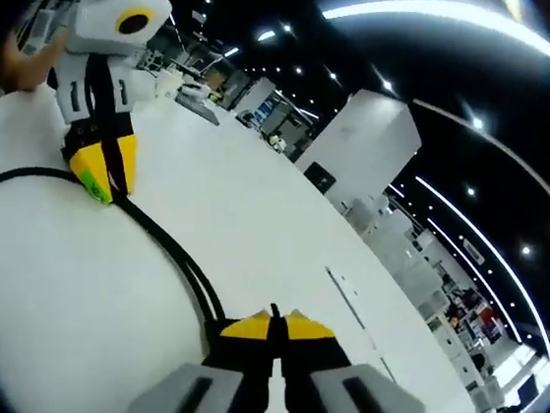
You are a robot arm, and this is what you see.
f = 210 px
Tell me how far into the scene the surface at column 397, row 135 sits, measured from the camera. About 2.66 meters.
between the surface at column 171, row 313 and the surface at column 369, row 177 which is further from camera The surface at column 369, row 177.
Report the depth value at the surface at column 337, row 155. About 2.96 meters.
What distance is the surface at column 405, row 159 from the camera at? About 2.98 meters.
If I'm looking through this camera, how far away is the surface at column 365, row 61? About 2.52 meters.
